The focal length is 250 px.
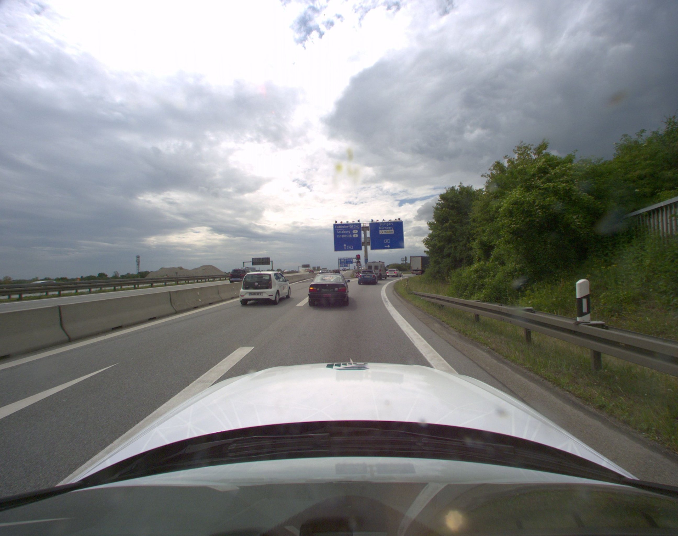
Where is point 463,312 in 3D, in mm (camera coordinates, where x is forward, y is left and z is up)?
(7345, -3458, -1307)

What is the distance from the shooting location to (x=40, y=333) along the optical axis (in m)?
5.27

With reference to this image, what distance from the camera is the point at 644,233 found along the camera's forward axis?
674 centimetres

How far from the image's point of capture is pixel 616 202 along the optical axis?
924 centimetres

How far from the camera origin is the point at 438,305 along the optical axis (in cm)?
926

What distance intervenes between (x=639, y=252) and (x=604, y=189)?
269cm

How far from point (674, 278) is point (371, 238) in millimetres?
47509

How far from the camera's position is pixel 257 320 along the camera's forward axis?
7.73 m

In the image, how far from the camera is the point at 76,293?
18.0 metres

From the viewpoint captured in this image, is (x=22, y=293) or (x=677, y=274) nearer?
(x=677, y=274)

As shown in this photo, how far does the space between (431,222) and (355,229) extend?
28414 mm

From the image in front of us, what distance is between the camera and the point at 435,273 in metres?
25.3

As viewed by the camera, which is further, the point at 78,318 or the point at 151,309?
the point at 151,309

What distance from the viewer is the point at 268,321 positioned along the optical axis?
7532 millimetres

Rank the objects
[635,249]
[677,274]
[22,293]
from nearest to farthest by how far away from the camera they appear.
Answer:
[677,274]
[635,249]
[22,293]

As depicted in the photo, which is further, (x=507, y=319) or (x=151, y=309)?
(x=151, y=309)

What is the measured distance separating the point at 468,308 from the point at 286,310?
20.2 ft

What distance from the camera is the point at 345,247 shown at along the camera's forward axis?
52.1 meters

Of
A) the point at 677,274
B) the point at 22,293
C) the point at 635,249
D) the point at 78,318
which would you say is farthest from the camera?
the point at 22,293

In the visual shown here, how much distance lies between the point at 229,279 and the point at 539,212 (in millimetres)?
26298

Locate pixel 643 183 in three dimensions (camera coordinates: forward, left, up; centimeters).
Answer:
(914, -1081, 293)

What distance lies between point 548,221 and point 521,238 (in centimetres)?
102

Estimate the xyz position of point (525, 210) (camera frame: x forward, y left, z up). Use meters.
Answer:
(9.30, -6.67, 2.01)
